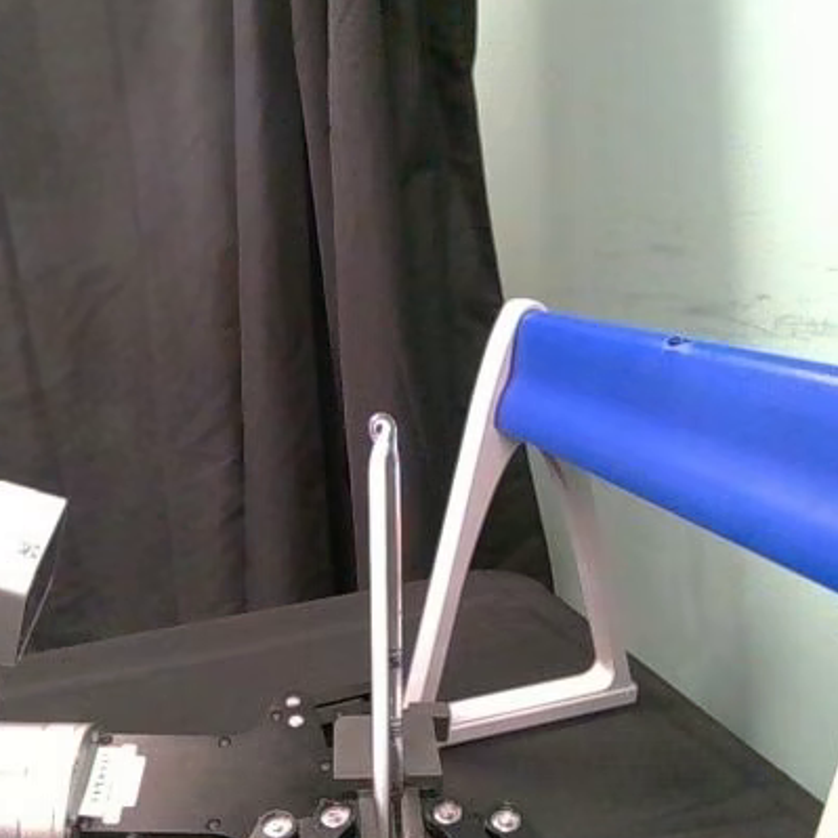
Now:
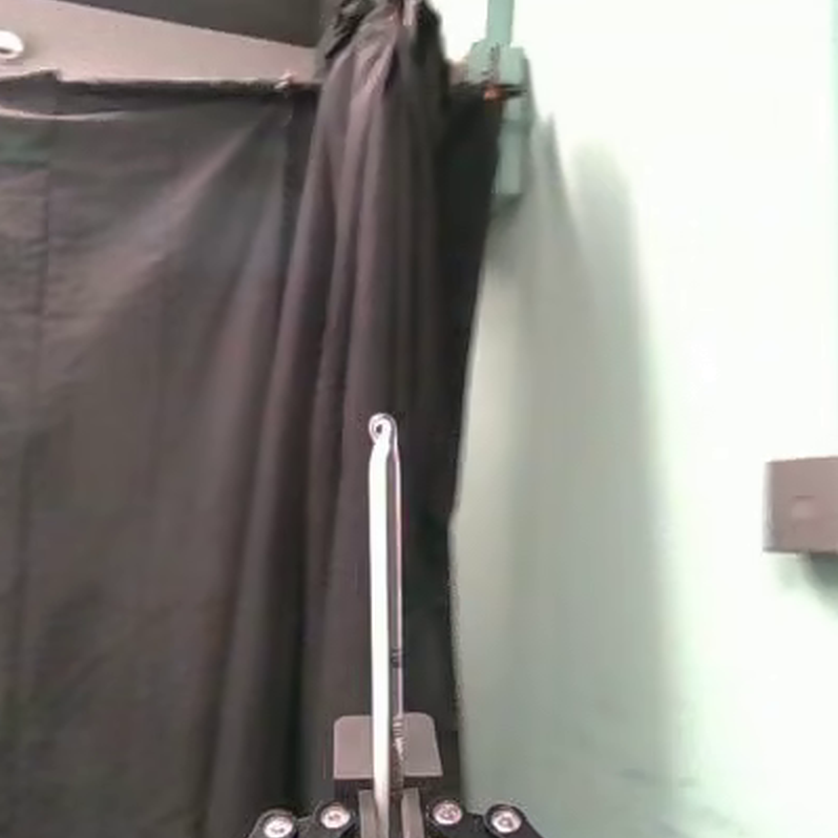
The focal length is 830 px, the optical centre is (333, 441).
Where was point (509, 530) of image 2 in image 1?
[540, 81]
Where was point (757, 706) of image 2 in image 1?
out of view
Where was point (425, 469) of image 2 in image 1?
out of view
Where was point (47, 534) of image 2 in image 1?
[17, 164]
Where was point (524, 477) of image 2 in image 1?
[553, 7]
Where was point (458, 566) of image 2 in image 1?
[486, 148]
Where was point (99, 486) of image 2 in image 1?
[61, 97]
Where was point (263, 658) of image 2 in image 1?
[274, 248]
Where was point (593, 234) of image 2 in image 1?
out of view
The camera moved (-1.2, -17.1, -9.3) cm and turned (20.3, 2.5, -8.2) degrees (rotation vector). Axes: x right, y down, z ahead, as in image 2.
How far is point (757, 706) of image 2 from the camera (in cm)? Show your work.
Match in image 1: out of view, so can't triangulate
Depth by eye ≈ 81.2 cm
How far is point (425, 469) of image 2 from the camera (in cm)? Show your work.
Match in image 1: out of view, so can't triangulate
Depth by eye ≈ 109.6 cm
